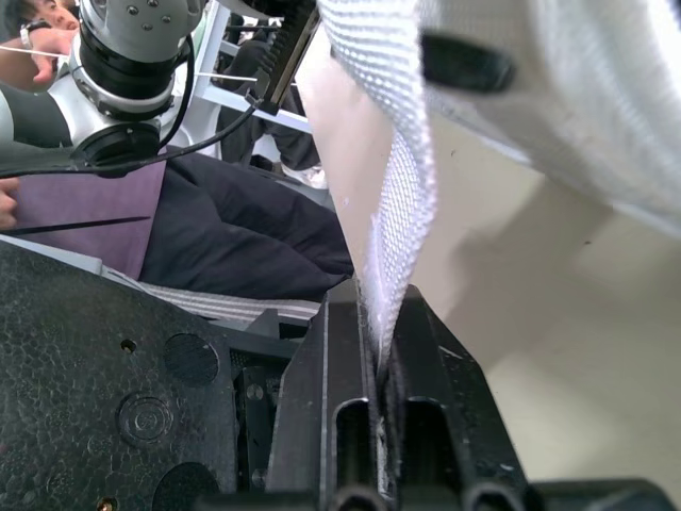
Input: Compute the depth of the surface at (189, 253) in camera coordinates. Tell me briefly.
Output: The camera is 28.2 in from the surface at (189, 253).
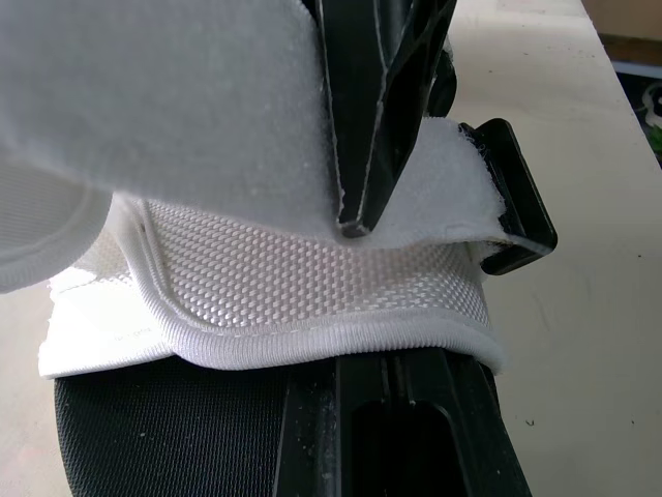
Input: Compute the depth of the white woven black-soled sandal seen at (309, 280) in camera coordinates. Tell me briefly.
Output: The camera is 2.8 in from the white woven black-soled sandal seen at (309, 280).
